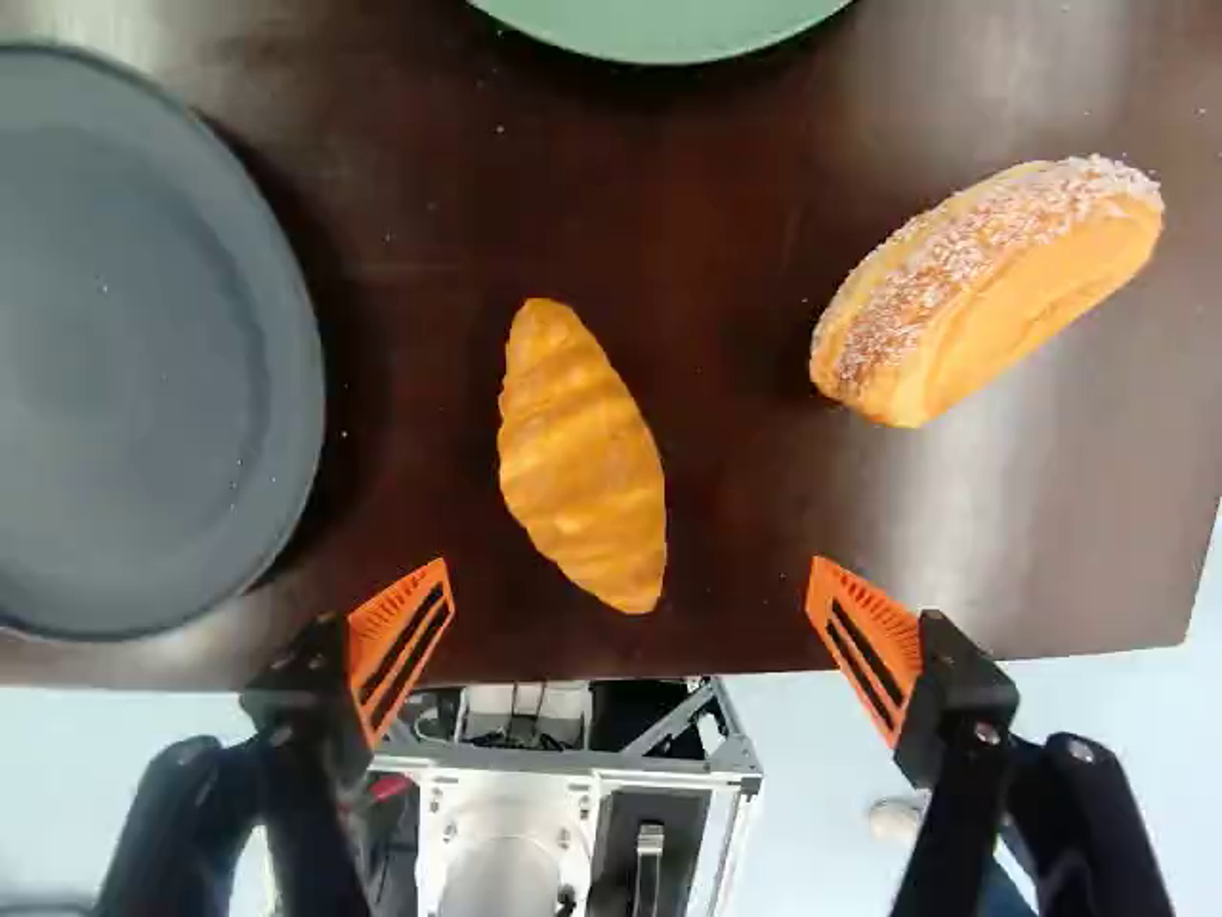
Of the pair the dark round plate at (144,344) and the sugar-dusted bun at (991,287), the one farther out is the dark round plate.
The croissant at (583,461) is approximately 6.4 centimetres in width.
The croissant at (583,461) sits 17.4 centimetres from the camera.
The distance from the camera to the pale green plate at (659,25) is 17.5 centimetres.
In real life, the croissant at (583,461) is about 11.8 centimetres long.
